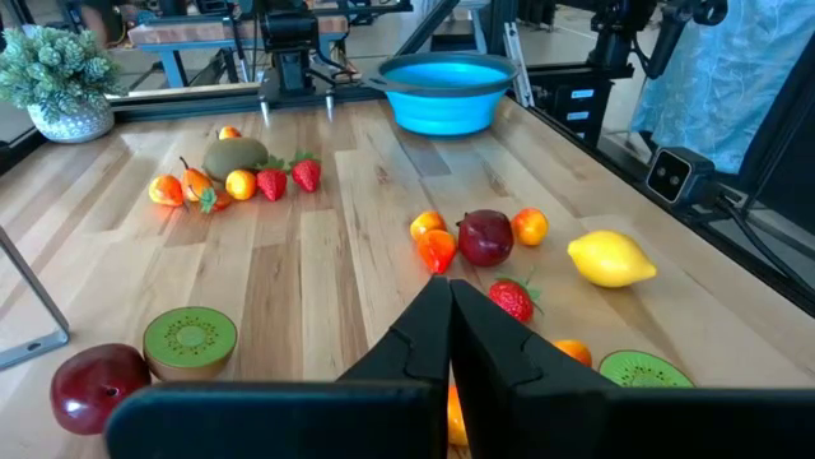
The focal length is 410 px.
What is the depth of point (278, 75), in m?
0.70
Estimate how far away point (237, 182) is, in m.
0.44
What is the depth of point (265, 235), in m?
0.40
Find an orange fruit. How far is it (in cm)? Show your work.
Location: (530, 223)
Opposite edges: (518, 214), (543, 239)
Apparent span = √((543 − 518)² + (239 − 214)²) = 35 px
Physical span ≈ 3.2 cm
Depth = focal length × physical span ÷ apparent span = 410 × 3.2 ÷ 35 = 37.5 cm
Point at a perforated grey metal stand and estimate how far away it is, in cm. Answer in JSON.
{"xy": [38, 346], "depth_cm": 29.1}
